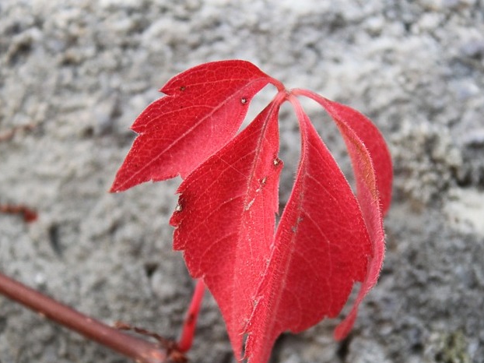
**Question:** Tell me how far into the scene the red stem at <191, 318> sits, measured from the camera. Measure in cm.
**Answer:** 19.1 centimetres

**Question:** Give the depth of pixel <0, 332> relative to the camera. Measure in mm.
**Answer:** 205 millimetres

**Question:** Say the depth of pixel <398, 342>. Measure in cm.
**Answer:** 19.7 centimetres

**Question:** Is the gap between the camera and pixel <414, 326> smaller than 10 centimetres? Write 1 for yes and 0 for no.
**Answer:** 0

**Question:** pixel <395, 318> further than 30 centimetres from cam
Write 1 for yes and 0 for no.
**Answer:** 0

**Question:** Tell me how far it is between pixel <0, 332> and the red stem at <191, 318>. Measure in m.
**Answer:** 0.040 metres

